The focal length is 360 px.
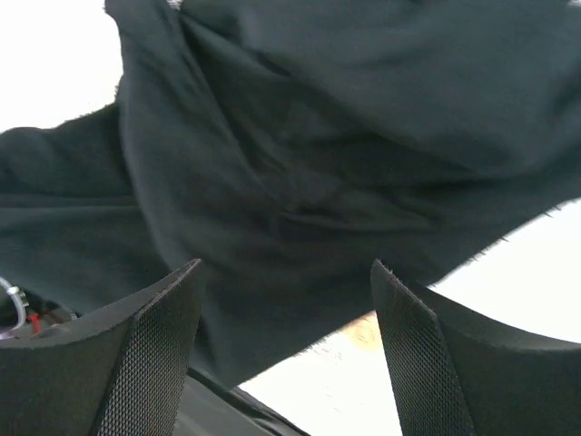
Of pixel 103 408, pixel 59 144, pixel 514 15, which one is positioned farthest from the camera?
pixel 59 144

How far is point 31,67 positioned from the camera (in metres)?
0.319

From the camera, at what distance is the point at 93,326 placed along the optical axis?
0.080 m

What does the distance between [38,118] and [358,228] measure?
0.321 meters

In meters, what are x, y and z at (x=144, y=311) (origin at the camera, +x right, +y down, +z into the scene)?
(-0.037, 0.023, 0.091)

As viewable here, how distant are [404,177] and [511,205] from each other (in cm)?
5.4

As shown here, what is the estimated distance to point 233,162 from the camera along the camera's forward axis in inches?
7.90

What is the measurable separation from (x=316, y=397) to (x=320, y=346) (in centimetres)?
4.5

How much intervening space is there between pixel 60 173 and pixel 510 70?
0.842 ft

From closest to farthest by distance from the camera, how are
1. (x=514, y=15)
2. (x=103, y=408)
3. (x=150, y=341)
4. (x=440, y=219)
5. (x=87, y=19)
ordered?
(x=103, y=408)
(x=150, y=341)
(x=514, y=15)
(x=440, y=219)
(x=87, y=19)

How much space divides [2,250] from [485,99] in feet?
0.902

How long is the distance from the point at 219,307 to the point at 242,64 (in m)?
0.132

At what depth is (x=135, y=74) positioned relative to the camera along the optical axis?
19.4 centimetres

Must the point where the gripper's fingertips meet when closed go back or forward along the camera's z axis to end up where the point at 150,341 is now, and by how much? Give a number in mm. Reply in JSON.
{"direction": "back", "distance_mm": 56}

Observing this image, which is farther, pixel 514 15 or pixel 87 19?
pixel 87 19

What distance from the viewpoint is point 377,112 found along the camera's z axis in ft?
0.528

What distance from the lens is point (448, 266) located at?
0.634 ft

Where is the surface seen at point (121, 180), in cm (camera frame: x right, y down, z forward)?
(-11.1, -2.7, 23.2)

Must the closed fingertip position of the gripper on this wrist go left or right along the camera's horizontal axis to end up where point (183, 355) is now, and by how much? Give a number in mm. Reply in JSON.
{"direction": "left", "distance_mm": 35}

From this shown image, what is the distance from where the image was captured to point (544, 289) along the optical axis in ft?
0.621

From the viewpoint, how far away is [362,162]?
0.612 feet

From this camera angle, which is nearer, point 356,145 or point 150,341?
point 150,341

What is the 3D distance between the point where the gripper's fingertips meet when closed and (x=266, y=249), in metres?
0.059

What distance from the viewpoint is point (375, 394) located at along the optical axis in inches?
9.76

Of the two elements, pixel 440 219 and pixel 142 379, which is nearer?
pixel 142 379

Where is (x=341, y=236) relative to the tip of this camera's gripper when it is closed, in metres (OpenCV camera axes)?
(0.030, -0.011, 0.052)

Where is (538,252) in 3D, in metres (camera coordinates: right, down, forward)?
(0.131, 0.016, 0.187)
